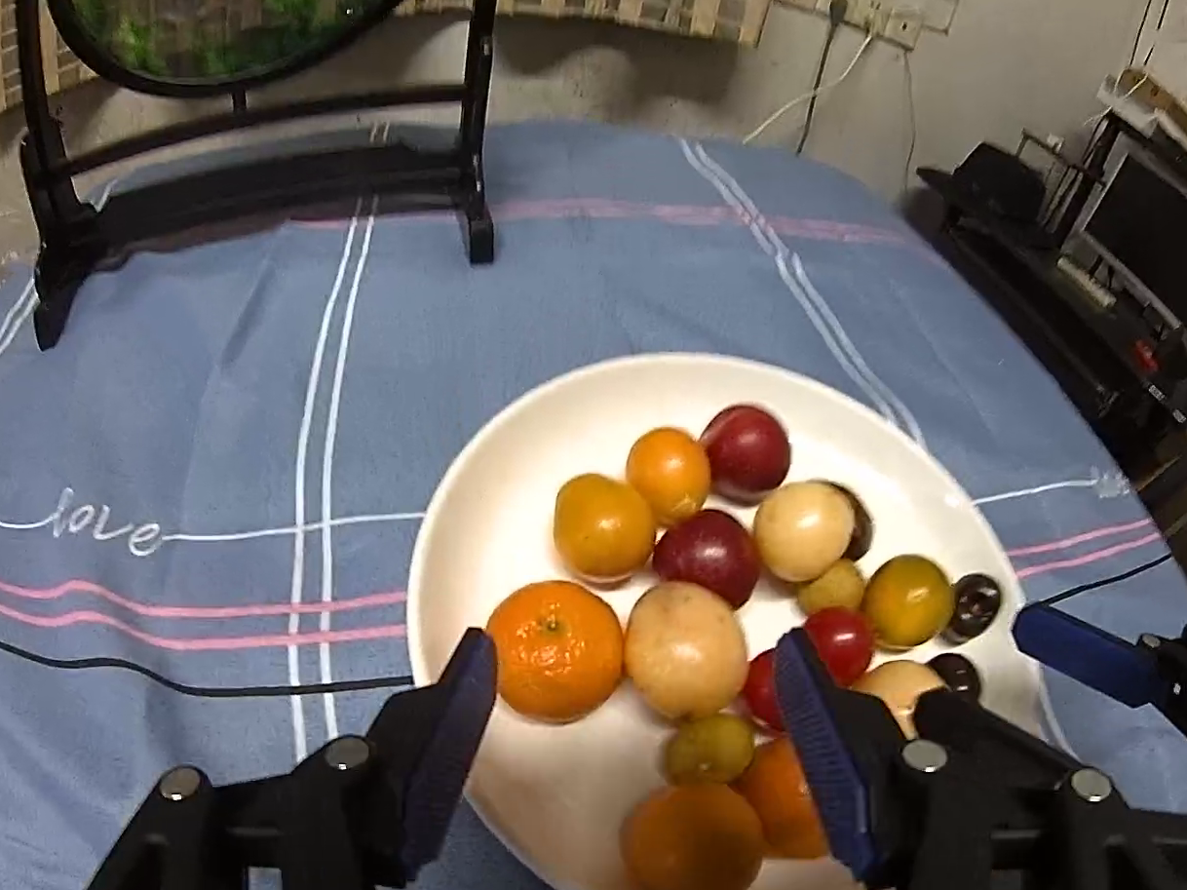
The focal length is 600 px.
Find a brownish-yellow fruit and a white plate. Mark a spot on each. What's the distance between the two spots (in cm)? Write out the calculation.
Brownish-yellow fruit: pixel (684, 646), depth ~ 17.3 cm
White plate: pixel (555, 792), depth ~ 17.2 cm
Difference in the image plane ~ 6.4 cm
Depth difference = 17.3 - 17.2 = 0.1 cm
Total distance = sqrt(difference in the image plane**2 + depth difference**2) = sqrt(6.4**2 + 0.1**2) = 6.4 cm
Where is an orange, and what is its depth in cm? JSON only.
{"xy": [555, 633], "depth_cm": 17.4}
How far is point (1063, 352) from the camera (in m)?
0.820
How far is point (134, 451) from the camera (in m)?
0.223
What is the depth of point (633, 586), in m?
0.232
